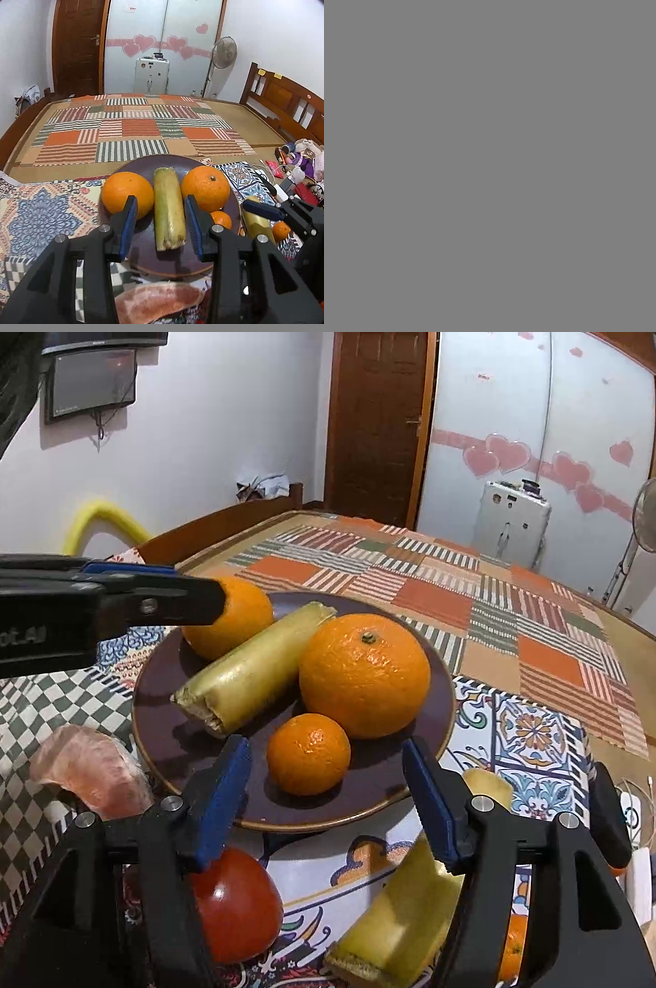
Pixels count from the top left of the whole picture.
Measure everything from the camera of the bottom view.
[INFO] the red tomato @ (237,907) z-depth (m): 0.071
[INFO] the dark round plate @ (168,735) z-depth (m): 0.151
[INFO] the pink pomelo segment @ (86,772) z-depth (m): 0.115
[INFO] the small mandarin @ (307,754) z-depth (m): 0.120
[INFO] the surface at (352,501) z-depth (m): 2.529
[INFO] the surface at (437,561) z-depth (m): 0.913
